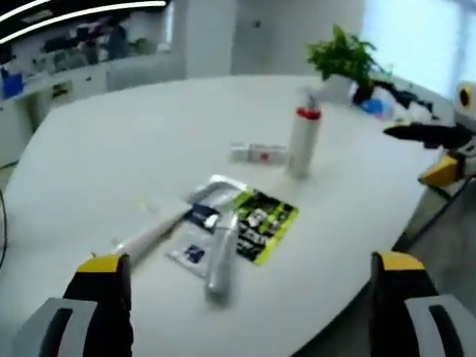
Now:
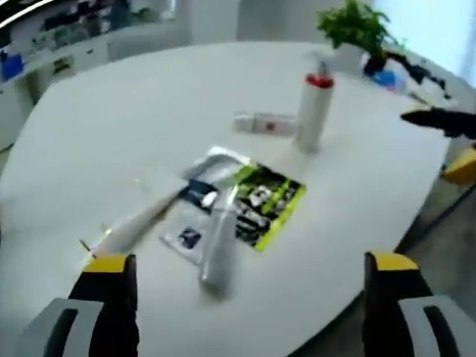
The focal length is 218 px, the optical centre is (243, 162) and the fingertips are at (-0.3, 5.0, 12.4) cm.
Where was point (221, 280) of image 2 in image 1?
[225, 289]
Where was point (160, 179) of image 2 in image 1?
[165, 202]
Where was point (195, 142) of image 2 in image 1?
[195, 171]
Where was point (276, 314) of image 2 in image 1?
[275, 320]
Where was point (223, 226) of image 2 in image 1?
[226, 242]
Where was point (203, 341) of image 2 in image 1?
[208, 345]
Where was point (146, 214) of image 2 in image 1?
[153, 233]
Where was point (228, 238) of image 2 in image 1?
[230, 254]
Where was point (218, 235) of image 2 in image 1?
[222, 250]
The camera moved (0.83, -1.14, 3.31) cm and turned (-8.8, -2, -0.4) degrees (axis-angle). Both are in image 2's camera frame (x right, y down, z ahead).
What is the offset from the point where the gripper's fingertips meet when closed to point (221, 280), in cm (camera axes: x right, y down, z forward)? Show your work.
Same point in image 1: (225, 289)
Lens distortion: too large to triangulate
Depth ≈ 17.4 cm
Right of the camera ≈ -2.0 cm
Down from the camera ≈ 10.6 cm
Offset = (right, down, depth) − fingertips = (-2.0, 10.6, 17.4) − (-0.3, 5.0, 12.4) = (-1.7, 5.6, 5.0) cm
Is that point where the fingertips would close? no
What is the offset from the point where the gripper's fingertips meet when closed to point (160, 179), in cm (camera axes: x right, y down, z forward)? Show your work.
Same point in image 1: (165, 202)
Lens distortion: small
Corrected for the turn = (165, 202) rotated by (8.8, 2, 0.4) degrees = (174, 167)
Disparity in x = 174 − 160 = 14 px
Pixels from centre = 174 − 243 = -69 px
Depth = (focal length × move right − pixels from centre × move ahead) ÷ disparity = (218 × 0.83 − (-69) × 3.31) ÷ 14 = (180.94 − (-228.39)) ÷ 14 = 409.33 ÷ 14 = 29.2 cm
Right of the camera ≈ -11.7 cm
Down from the camera ≈ 2.4 cm
Offset = (right, down, depth) − fingertips = (-11.7, 2.4, 29.2) − (-0.3, 5.0, 12.4) = (-11.4, -2.6, 16.8) cm
Is that point where the fingertips would close? no
